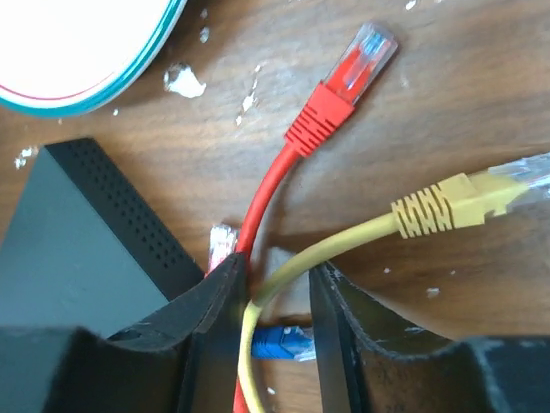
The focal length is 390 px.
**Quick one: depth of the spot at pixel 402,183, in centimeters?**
12.8 cm

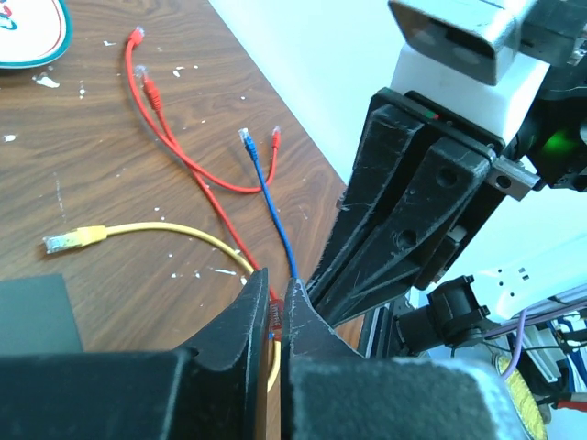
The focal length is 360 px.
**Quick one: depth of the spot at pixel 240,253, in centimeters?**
39.4 cm

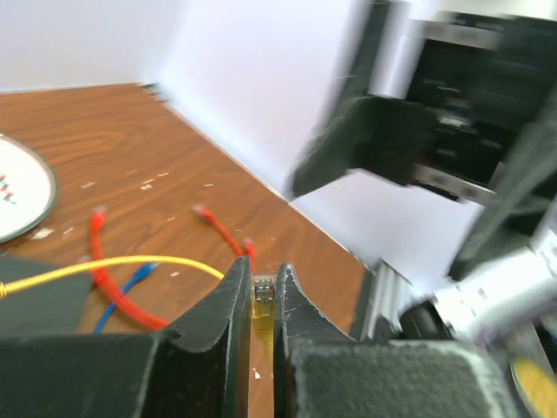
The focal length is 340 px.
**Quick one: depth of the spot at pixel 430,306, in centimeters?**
52.0 cm

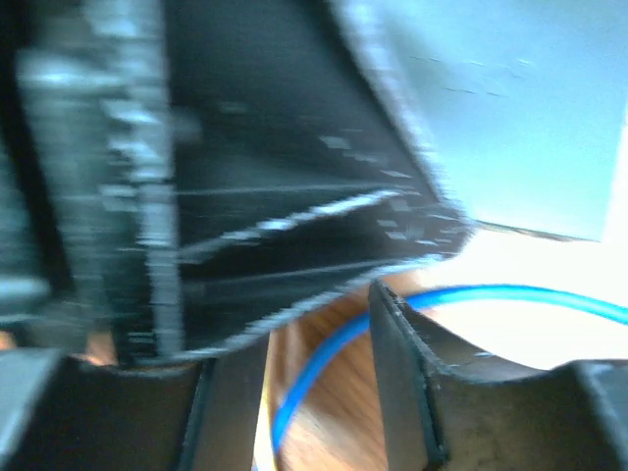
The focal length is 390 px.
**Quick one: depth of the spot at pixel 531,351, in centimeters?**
15.0 cm

